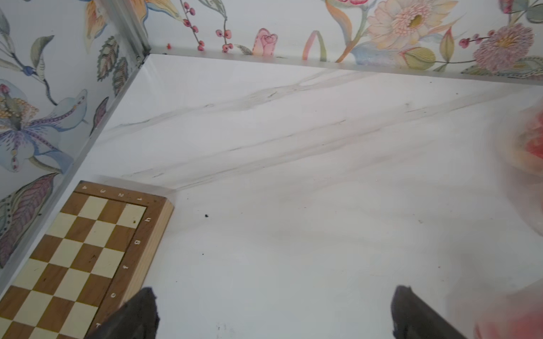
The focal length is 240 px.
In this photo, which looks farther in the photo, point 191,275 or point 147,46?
point 147,46

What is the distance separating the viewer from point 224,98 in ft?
1.388

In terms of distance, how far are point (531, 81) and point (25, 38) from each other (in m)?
0.847

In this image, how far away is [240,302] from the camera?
0.267 m

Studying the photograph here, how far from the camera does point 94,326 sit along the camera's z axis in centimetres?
23.7

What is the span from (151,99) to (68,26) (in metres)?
0.167

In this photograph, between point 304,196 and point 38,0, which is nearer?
point 304,196

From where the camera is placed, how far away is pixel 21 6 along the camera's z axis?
0.337 metres

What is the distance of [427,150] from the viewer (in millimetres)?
362

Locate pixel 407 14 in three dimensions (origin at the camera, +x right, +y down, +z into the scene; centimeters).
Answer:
(24.1, -25.7, 41.4)

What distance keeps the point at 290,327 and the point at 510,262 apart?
27.0cm

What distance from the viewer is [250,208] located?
0.320 metres

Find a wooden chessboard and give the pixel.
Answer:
[77, 272]

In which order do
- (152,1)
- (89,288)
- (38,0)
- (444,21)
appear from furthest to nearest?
(152,1), (444,21), (38,0), (89,288)

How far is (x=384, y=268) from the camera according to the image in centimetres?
28.0

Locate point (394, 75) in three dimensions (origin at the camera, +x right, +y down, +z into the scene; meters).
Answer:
(0.233, -0.168, 0.449)

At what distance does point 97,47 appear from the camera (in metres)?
0.453

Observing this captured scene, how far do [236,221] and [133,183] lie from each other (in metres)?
0.161
